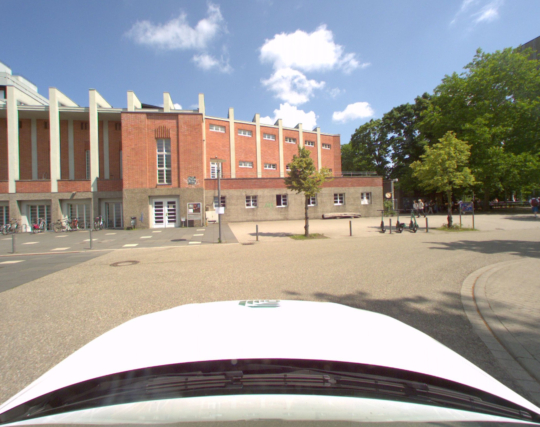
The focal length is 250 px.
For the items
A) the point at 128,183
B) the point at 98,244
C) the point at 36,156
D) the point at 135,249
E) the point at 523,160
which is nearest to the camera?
the point at 135,249

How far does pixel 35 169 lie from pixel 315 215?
25.8 m

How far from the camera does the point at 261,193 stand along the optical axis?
24.0 meters

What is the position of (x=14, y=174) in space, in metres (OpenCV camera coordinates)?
(-20.13, -3.03, 18.82)

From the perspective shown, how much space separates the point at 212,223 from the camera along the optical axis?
72.0ft

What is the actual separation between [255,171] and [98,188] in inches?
581

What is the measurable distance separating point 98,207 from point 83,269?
1664 centimetres

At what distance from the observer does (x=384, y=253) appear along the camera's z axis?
26.5 feet

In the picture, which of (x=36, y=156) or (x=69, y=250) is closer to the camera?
(x=69, y=250)

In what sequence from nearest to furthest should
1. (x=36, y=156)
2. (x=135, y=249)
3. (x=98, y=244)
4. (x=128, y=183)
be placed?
(x=135, y=249) < (x=98, y=244) < (x=128, y=183) < (x=36, y=156)

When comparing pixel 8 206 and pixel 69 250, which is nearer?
pixel 69 250

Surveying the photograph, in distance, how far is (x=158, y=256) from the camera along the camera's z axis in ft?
28.4

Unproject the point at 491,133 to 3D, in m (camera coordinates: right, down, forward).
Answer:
(21.09, -7.60, 25.39)

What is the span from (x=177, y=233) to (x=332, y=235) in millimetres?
9310

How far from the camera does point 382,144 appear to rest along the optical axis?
41.7 m

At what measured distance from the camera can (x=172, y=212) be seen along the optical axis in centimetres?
1991

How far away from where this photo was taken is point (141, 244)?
1168cm

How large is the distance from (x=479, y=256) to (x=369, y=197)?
66.4 ft

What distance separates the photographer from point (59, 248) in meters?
11.2

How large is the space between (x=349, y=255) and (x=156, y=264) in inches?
222

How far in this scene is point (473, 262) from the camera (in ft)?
21.5

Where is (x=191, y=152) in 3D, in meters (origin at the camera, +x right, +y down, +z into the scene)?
(-6.27, -4.81, 19.80)

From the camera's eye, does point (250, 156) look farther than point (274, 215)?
Yes
